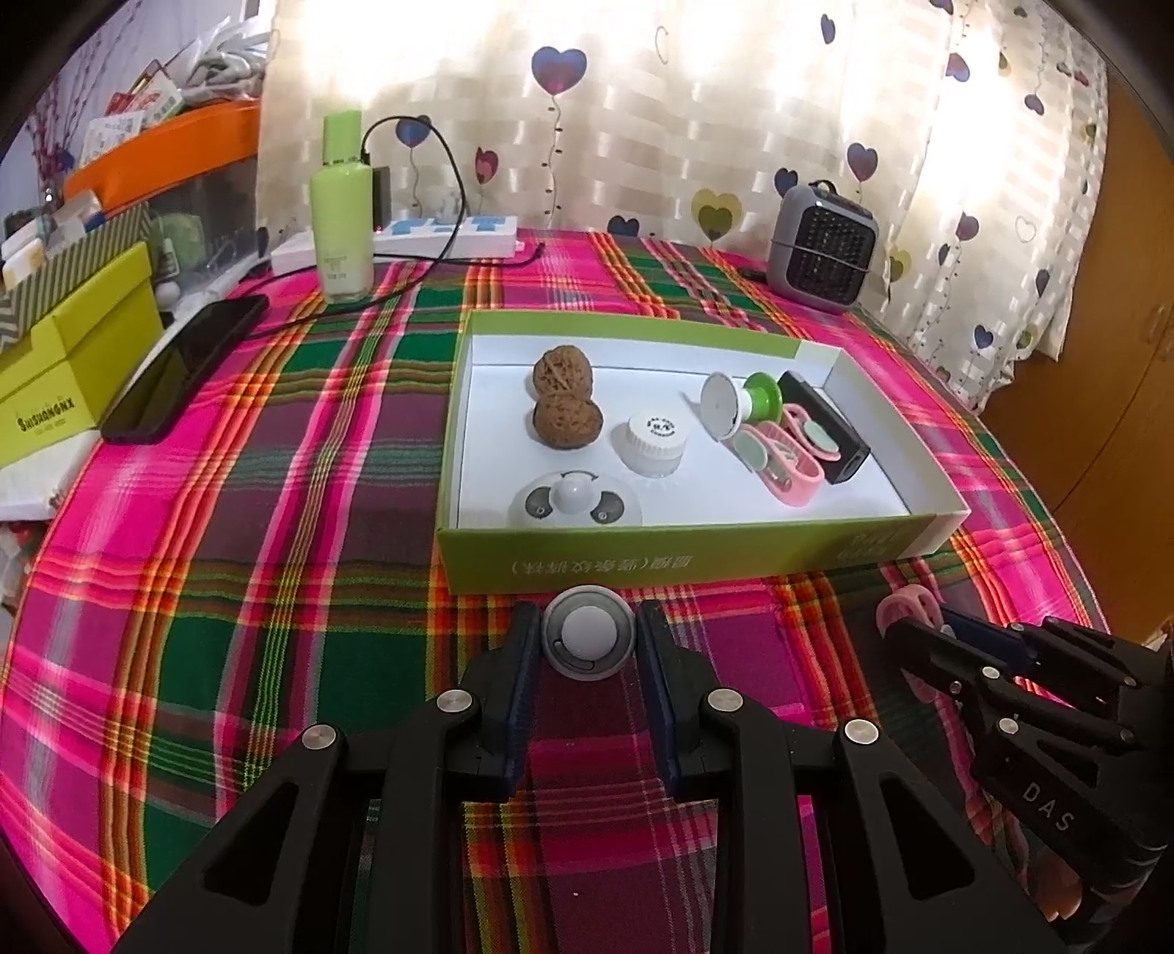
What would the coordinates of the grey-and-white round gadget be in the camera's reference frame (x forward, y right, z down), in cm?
(14.9, -0.3, 0.1)
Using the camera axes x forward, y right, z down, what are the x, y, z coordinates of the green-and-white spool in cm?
(20.6, 7.5, -4.8)
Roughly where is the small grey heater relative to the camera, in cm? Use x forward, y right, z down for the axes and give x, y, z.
(36.1, 24.0, -25.8)
